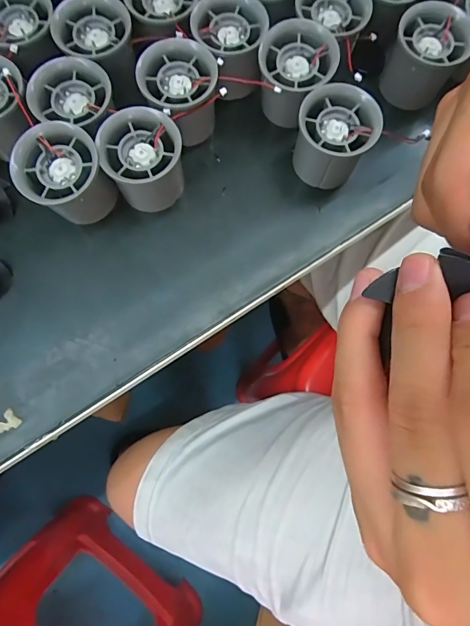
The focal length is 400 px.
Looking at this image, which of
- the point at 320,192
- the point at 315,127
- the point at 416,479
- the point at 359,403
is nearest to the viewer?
the point at 416,479

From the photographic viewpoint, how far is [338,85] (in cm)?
27.0

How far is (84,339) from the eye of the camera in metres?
0.29

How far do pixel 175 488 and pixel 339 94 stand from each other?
40.9 centimetres

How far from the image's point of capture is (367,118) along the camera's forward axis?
0.27 metres

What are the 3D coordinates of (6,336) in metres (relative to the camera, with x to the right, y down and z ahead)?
(-0.164, 0.016, 0.286)

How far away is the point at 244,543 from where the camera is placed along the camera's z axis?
0.40 metres

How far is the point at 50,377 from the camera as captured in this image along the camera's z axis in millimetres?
281

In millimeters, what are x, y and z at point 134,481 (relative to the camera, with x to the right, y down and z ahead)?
(-122, 203, 496)

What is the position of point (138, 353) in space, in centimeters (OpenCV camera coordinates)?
(-6.9, 2.8, 28.6)

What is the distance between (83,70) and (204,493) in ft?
1.33

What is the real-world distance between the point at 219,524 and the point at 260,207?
322 mm

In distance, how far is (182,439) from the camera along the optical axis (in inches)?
18.97

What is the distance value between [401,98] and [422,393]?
0.30 m

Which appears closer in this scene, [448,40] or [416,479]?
[416,479]

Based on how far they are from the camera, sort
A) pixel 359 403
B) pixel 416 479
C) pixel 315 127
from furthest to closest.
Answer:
pixel 315 127
pixel 359 403
pixel 416 479

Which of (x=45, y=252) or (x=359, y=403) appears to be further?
(x=45, y=252)

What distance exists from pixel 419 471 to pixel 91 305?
0.24 m

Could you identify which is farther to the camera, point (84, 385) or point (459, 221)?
point (84, 385)

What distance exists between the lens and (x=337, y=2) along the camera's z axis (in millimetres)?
293

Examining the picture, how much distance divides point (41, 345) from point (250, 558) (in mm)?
288

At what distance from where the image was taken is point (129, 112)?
26.3 cm

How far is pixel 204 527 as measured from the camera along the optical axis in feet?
1.40
